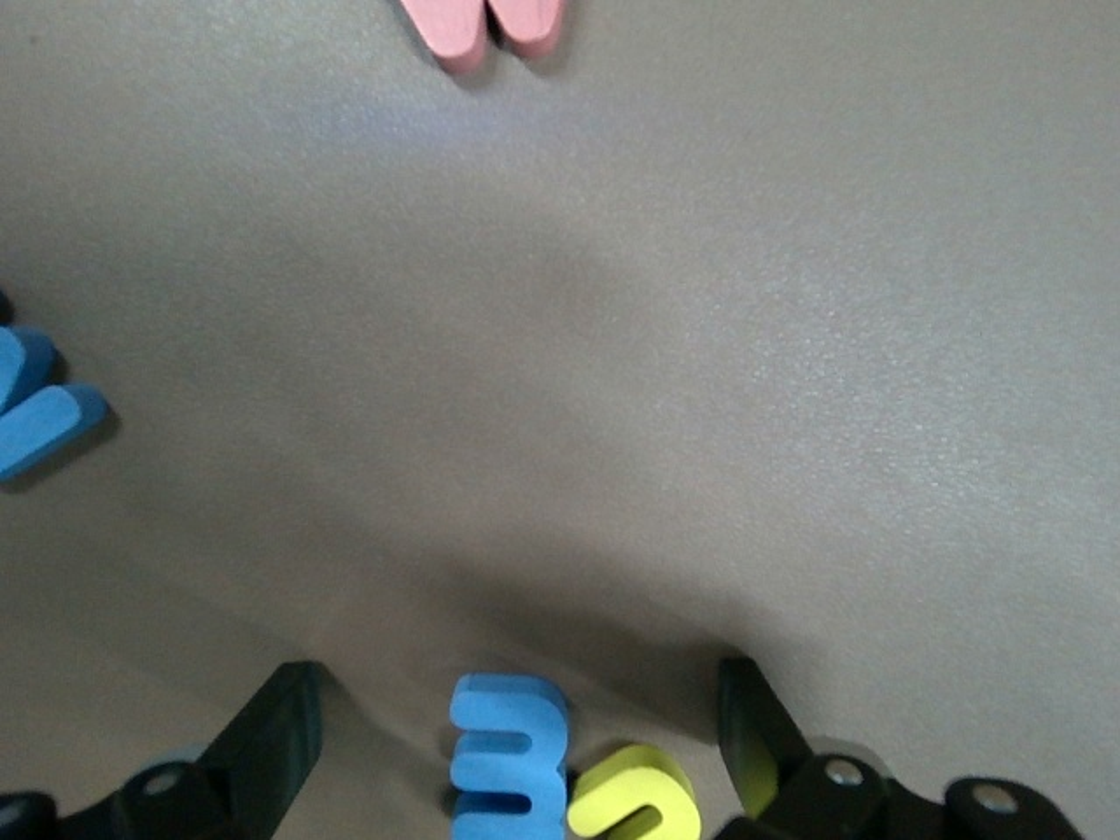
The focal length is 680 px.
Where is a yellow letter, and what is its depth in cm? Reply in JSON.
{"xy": [632, 798], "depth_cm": 13.8}
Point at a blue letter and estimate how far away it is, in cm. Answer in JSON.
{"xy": [508, 756], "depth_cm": 13.7}
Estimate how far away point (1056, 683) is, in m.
0.139
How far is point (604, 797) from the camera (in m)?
0.138
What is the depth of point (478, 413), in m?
0.136
